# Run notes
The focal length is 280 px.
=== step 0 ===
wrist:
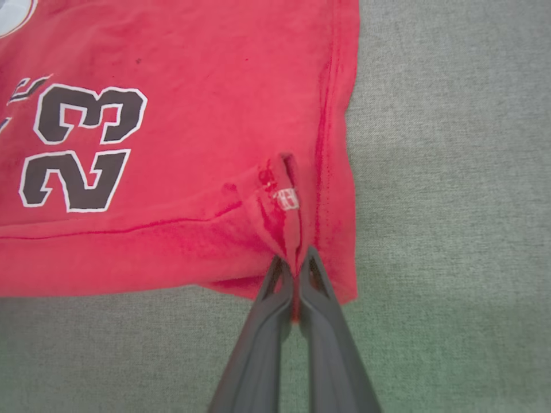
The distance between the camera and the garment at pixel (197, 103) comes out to 18 centimetres.
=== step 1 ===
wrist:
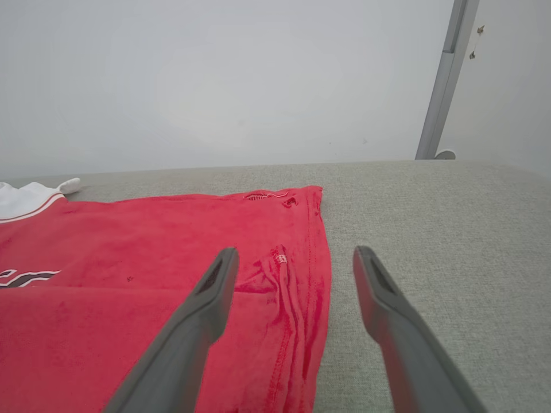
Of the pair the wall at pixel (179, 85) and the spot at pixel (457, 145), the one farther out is the spot at pixel (457, 145).
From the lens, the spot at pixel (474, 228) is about 26 centimetres away.
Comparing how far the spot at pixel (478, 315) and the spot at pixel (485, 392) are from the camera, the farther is the spot at pixel (478, 315).
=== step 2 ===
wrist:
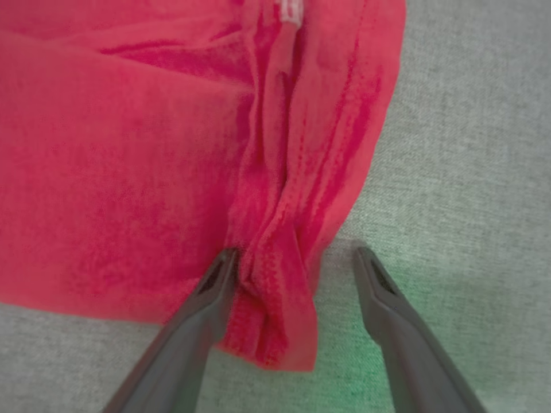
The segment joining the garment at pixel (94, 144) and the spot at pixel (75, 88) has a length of 2 centimetres.
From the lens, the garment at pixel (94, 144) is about 9 centimetres away.
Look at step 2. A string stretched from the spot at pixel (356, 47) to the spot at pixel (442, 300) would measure 10 centimetres.
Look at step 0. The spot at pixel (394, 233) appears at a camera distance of 14 centimetres.
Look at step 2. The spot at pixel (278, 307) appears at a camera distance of 9 centimetres.
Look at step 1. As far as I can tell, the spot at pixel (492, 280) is 21 centimetres from the camera.
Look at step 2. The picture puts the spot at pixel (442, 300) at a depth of 10 centimetres.
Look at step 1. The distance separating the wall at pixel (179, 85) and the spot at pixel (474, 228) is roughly 47 centimetres.
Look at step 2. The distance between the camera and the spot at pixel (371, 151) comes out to 10 centimetres.
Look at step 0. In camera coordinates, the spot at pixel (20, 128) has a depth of 21 centimetres.
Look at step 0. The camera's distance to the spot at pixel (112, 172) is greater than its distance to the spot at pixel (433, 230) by 5 centimetres.
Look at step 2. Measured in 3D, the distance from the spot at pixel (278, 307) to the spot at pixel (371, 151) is 6 centimetres.
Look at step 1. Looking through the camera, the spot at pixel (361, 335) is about 19 centimetres away.
